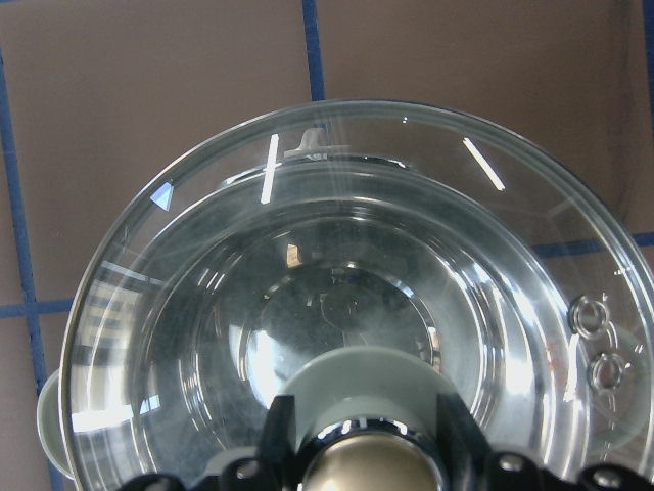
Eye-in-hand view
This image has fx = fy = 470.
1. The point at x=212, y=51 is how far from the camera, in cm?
Its depth is about 34.9 cm.
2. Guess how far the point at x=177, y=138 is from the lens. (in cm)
I'd say 35.4 cm.
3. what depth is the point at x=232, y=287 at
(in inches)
It's 10.7 in away.
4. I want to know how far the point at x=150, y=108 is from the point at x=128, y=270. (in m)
They're about 0.185 m apart.
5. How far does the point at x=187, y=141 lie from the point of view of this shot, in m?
The depth is 0.354 m.
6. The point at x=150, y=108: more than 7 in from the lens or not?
Yes.
